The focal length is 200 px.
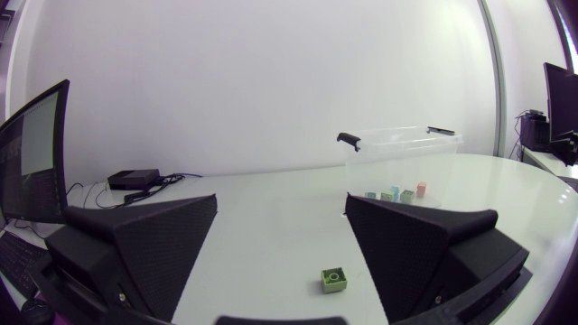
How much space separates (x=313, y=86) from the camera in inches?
29.65

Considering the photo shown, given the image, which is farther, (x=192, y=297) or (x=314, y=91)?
(x=314, y=91)

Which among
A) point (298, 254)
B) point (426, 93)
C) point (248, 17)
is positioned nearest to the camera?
point (298, 254)

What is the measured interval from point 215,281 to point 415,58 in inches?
42.16

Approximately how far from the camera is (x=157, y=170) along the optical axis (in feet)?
2.456

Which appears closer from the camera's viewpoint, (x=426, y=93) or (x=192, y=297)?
(x=192, y=297)

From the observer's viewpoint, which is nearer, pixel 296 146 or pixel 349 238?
pixel 349 238

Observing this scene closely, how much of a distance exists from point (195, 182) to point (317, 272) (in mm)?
612

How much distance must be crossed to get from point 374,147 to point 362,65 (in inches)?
21.49

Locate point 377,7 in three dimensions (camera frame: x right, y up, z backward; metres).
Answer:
(0.431, 0.624, -0.684)

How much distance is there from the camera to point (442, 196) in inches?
14.98

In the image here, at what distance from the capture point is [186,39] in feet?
2.278

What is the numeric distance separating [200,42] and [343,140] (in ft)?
2.200

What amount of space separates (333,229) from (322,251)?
74mm

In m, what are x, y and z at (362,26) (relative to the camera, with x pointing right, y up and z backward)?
(0.346, 0.508, -0.705)

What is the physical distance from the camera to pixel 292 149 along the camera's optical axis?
800 millimetres

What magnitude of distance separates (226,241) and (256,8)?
808 millimetres

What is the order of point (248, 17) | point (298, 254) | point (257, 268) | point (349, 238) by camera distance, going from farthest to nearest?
1. point (248, 17)
2. point (349, 238)
3. point (298, 254)
4. point (257, 268)

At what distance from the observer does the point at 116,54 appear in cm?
68.3

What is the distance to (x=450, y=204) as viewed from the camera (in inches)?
14.73

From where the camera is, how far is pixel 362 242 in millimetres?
92

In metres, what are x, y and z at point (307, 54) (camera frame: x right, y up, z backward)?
(0.104, 0.357, -0.727)

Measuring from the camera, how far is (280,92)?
75.4 centimetres
